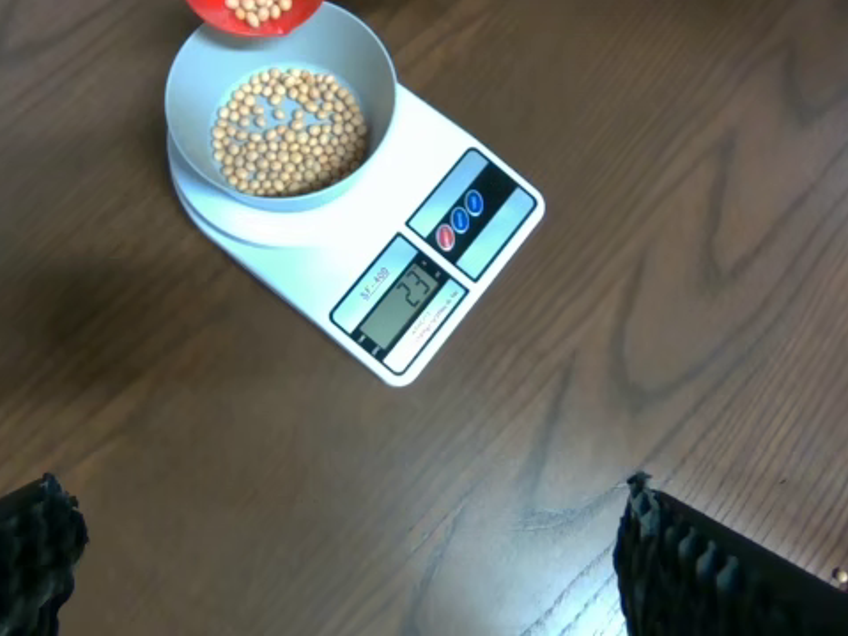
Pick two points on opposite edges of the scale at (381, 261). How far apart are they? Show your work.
Physical span ≈ 15.2 cm
Edge pixels: (269, 286), (420, 100)
Span in pixels = √((420 − 269)² + (286 − 100)²) = 240 px
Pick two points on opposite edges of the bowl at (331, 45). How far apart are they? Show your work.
Physical span ≈ 12.0 cm
Edge pixels: (170, 133), (395, 91)
Span in pixels = √((395 − 170)² + (133 − 91)²) = 229 px
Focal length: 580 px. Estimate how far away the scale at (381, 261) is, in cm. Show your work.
Distance from the camera = focal length × physical span / span in pixels = 580 × 15.2 / 240 = 36.7 cm
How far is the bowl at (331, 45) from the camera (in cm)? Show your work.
Distance from the camera = focal length × physical span / span in pixels = 580 × 12.0 / 229 = 30.4 cm
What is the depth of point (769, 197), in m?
0.376
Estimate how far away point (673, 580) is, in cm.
8.4
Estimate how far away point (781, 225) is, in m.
0.371
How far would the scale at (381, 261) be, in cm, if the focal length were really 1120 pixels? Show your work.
Distance from the camera = focal length × physical span / span in pixels = 1120 × 15.2 / 240 = 70.9 cm
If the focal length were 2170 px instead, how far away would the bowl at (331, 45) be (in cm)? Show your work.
Distance from the camera = focal length × physical span / span in pixels = 2170 × 12.0 / 229 = 113.7 cm
